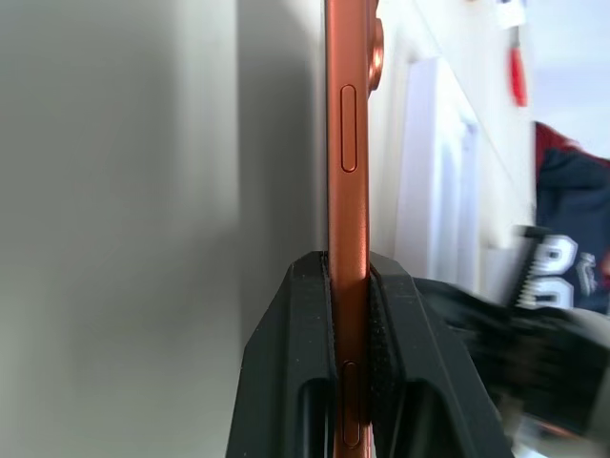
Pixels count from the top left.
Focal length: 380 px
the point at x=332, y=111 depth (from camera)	3.1 in
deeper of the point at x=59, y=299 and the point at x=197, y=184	the point at x=197, y=184
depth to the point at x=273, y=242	5.2 in
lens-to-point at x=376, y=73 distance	3.7 in
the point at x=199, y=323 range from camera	4.1 in
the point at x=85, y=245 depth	3.3 in
